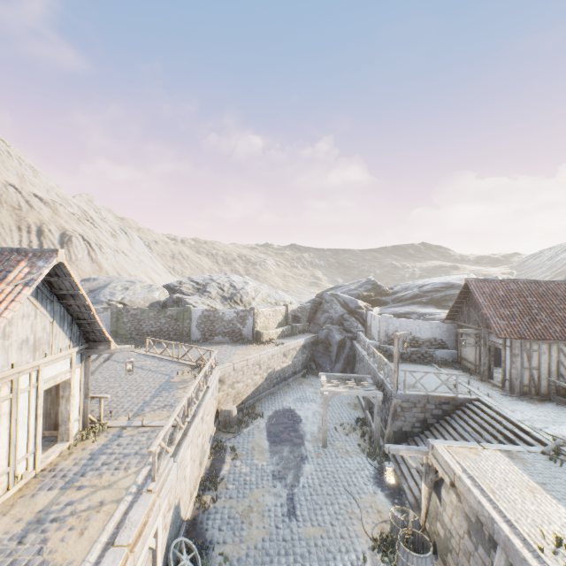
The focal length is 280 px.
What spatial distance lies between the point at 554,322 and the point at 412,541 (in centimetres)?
1323

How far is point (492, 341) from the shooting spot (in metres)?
16.2

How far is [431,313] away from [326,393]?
1875 cm

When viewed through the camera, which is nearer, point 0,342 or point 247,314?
point 0,342

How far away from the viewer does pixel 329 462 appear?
45.6ft

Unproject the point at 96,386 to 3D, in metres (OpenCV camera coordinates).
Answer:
(-9.38, 5.19, 14.27)

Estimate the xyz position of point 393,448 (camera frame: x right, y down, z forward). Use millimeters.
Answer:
(3897, 5823, 9938)

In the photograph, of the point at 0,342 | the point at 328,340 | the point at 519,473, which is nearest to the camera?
the point at 0,342

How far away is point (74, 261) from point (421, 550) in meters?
55.2

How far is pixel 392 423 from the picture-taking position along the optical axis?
569 inches

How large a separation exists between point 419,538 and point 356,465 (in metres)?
5.08

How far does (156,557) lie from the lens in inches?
271

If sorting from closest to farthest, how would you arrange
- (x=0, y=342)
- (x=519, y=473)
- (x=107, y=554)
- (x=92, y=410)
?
(x=107, y=554) < (x=0, y=342) < (x=519, y=473) < (x=92, y=410)

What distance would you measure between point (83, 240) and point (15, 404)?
55.3 meters

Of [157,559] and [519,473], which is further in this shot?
[519,473]

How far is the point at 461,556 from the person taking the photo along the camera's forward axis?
25.2ft

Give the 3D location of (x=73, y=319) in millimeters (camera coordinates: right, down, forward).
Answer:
(-6559, 1151, 8875)

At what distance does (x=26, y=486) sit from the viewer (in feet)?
23.7

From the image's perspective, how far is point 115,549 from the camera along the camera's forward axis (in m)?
5.46

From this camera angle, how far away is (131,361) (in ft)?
35.0

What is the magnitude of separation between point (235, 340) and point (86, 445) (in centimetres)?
1692

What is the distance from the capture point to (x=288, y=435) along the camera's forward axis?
1625 cm

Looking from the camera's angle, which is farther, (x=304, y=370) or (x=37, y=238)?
(x=37, y=238)
